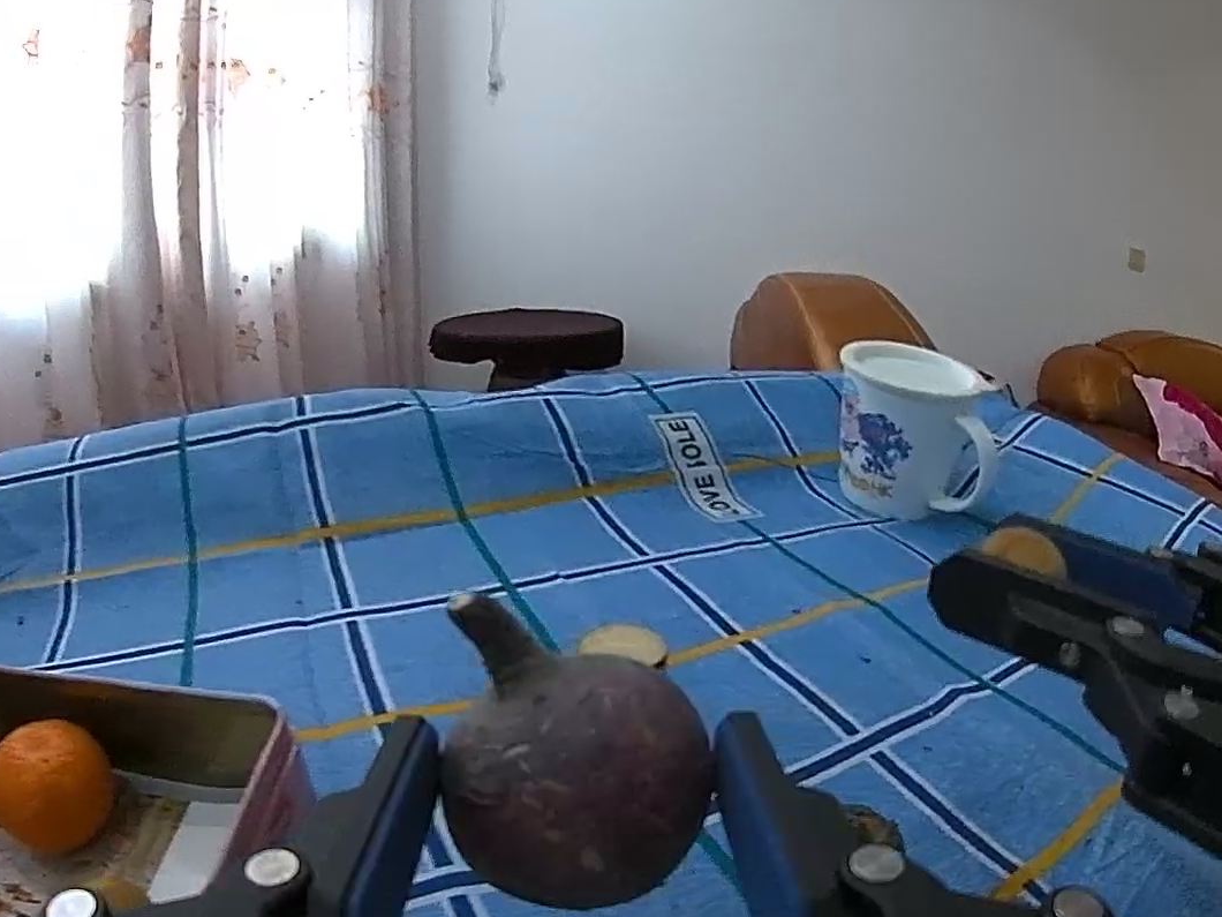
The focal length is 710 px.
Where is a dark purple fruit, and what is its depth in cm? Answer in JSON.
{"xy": [579, 781], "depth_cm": 10.3}
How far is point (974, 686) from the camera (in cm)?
25.9
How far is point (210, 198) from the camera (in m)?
1.261
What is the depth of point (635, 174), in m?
2.221
